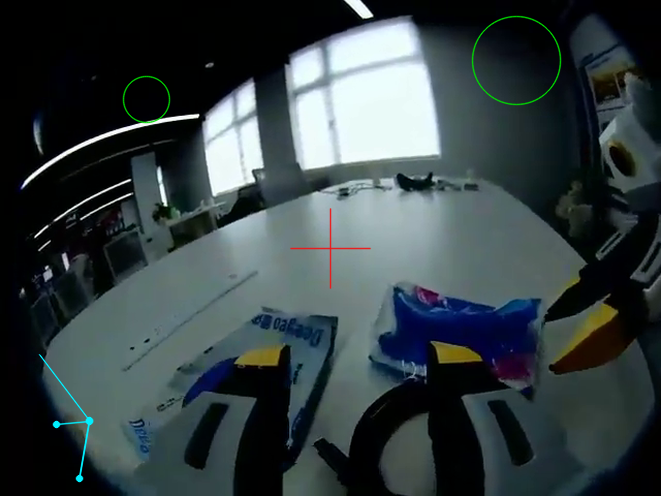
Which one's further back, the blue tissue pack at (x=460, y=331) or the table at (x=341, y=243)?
the table
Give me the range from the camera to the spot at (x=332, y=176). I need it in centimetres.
I'd say 251.8cm.
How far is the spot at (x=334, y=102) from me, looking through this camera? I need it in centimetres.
Somewhere near 212.3cm.
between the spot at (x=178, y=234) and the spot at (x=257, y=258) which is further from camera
The spot at (x=178, y=234) is further.
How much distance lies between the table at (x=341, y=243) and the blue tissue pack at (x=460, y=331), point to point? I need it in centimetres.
Looks like 31.7cm.
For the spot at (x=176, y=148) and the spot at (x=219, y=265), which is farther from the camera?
The spot at (x=176, y=148) lies farther out.
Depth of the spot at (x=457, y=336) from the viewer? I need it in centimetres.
About 14.8cm.
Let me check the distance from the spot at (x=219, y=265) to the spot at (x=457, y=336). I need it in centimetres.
Approximately 46.9cm.
